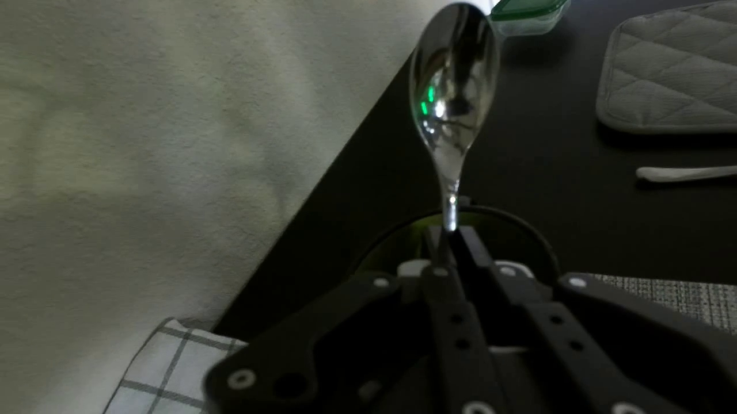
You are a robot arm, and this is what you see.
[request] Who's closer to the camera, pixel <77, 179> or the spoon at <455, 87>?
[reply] the spoon at <455, 87>
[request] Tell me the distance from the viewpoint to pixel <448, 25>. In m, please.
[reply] 0.159 m
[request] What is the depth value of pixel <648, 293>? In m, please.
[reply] 0.243 m
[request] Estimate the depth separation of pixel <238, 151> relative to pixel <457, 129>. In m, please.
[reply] 0.205 m
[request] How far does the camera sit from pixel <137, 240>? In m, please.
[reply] 0.300 m
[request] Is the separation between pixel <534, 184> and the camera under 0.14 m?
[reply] nope
